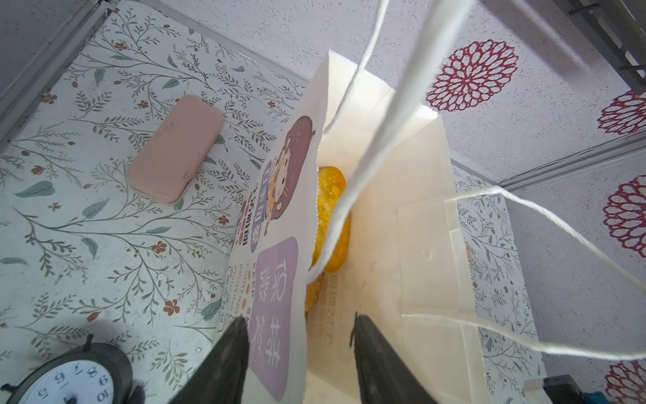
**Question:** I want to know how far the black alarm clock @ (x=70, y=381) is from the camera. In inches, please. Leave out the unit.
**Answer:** 8.7

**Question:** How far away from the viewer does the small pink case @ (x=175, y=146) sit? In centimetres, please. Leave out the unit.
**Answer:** 32.8

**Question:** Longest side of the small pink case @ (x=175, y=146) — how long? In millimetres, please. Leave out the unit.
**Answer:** 164

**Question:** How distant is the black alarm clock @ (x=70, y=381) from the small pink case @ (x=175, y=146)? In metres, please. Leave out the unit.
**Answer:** 0.266

